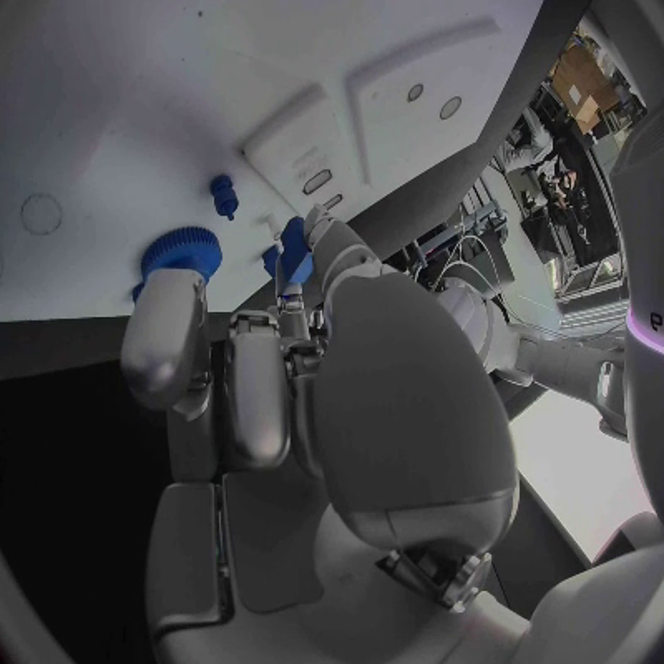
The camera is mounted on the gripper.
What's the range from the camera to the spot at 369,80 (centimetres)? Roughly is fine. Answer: About 9 cm.
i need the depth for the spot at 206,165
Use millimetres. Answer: About 94 mm.
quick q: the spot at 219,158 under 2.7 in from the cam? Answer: no
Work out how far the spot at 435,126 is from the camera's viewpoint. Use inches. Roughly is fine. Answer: 6 in from the camera.
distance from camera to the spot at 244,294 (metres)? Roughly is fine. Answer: Depth: 0.29 m.
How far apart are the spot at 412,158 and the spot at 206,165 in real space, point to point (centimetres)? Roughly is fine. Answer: Straight line: 18 cm.
